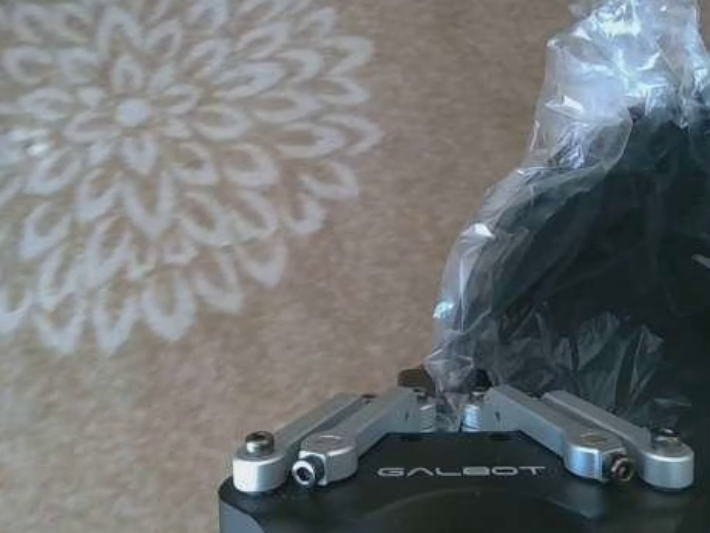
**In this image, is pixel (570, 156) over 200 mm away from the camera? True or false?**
False

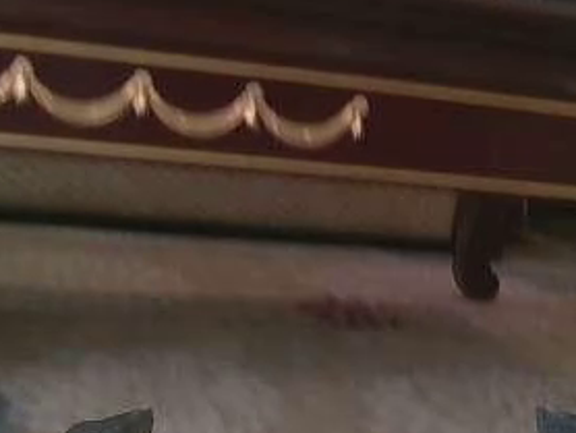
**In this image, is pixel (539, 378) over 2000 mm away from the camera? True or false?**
False

